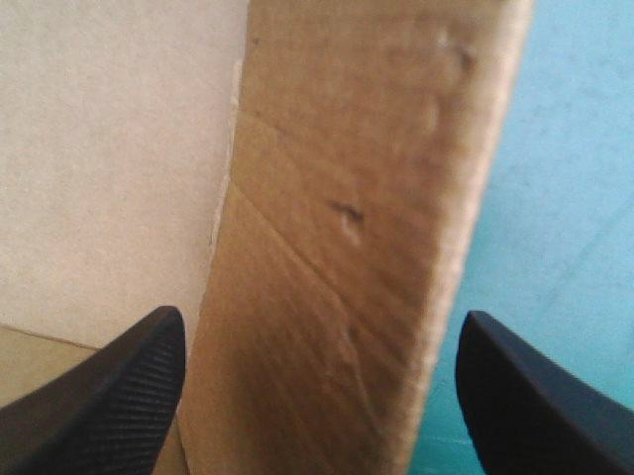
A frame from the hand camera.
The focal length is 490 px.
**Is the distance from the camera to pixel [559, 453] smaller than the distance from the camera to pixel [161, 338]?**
yep

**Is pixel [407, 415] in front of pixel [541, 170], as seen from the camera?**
yep

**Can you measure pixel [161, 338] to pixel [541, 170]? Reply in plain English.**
I'd say 12.4cm.

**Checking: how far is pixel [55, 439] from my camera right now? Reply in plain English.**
About 6.6cm.

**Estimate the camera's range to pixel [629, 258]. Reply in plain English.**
The depth is 16.1cm.

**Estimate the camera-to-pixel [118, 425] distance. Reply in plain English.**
8.6cm or so.

